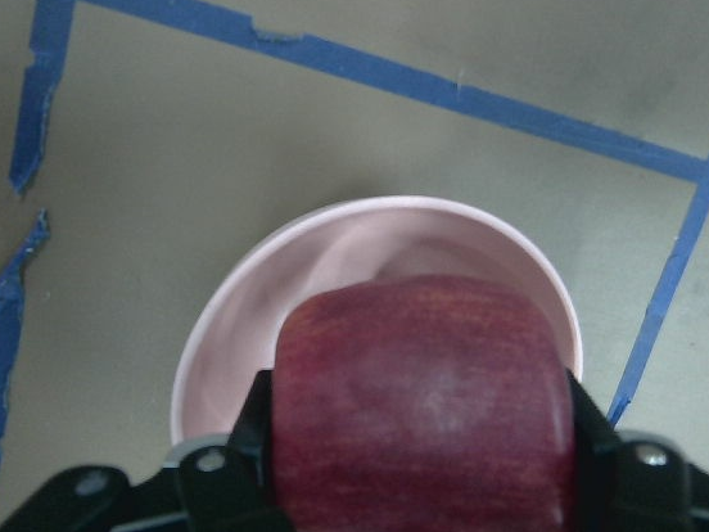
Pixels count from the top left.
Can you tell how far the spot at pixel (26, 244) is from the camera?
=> The spot at pixel (26, 244) sits about 18.8 cm away.
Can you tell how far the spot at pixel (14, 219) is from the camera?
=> The spot at pixel (14, 219) sits about 18.5 cm away.
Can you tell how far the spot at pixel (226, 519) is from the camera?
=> The spot at pixel (226, 519) sits about 8.7 cm away.
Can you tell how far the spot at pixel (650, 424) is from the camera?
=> The spot at pixel (650, 424) sits about 26.9 cm away.
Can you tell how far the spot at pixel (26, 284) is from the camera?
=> The spot at pixel (26, 284) sits about 19.1 cm away.
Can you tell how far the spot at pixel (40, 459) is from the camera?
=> The spot at pixel (40, 459) sits about 20.9 cm away.
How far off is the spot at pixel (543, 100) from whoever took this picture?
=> The depth is 21.4 cm.
